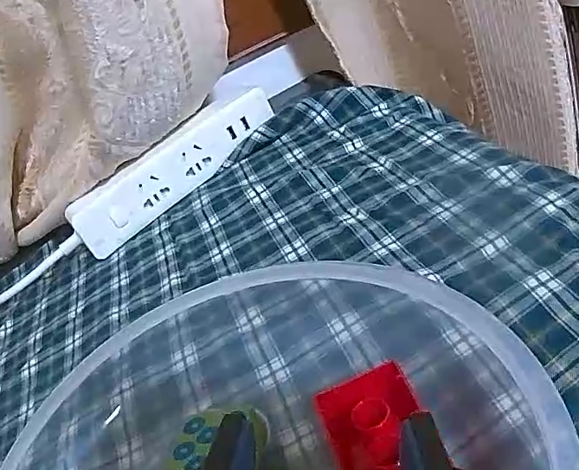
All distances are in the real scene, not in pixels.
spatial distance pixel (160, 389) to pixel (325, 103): 26.4 cm
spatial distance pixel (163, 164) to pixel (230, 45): 15.8 cm
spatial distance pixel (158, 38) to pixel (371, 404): 29.3 cm
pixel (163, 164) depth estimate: 40.5 cm
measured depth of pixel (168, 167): 40.8 cm
